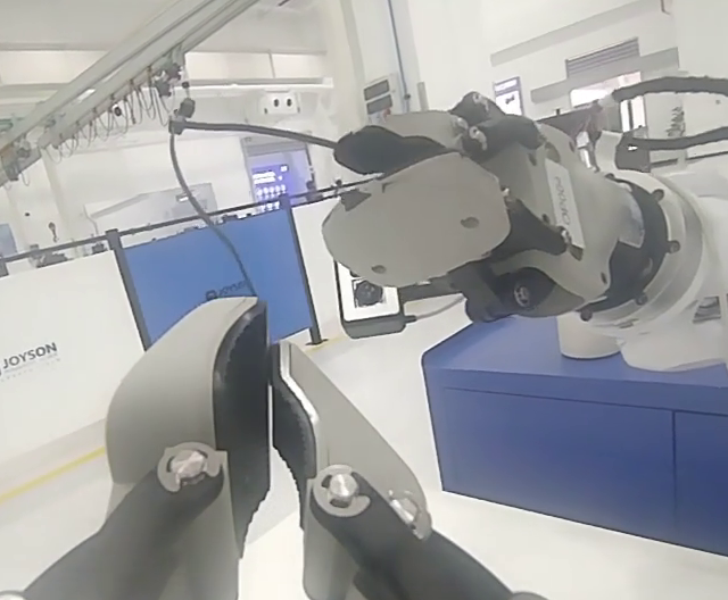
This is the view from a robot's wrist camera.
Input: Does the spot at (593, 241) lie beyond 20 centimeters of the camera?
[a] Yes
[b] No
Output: [a] Yes
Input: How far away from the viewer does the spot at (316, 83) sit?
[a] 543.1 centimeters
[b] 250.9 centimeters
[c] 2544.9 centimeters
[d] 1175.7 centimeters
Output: [a] 543.1 centimeters
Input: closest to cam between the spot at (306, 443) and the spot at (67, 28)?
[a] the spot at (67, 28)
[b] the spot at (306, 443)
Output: [b] the spot at (306, 443)
